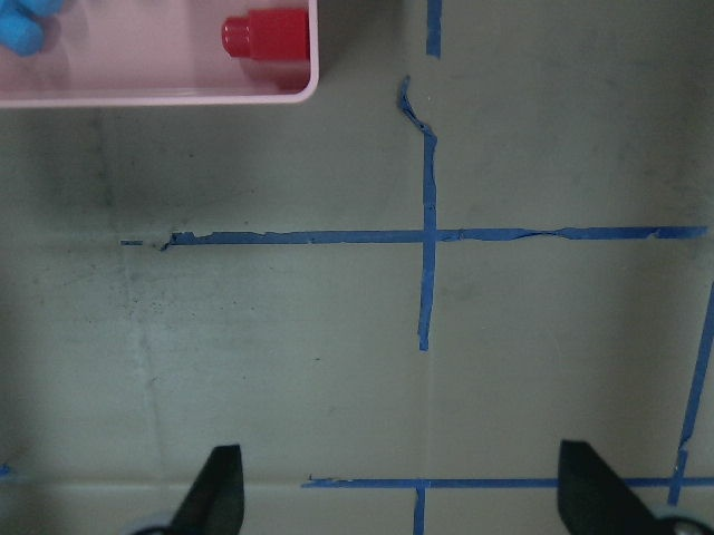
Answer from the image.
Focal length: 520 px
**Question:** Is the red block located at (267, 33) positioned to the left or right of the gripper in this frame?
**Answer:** Left.

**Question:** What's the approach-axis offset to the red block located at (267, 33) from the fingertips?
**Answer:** 21.1 cm.

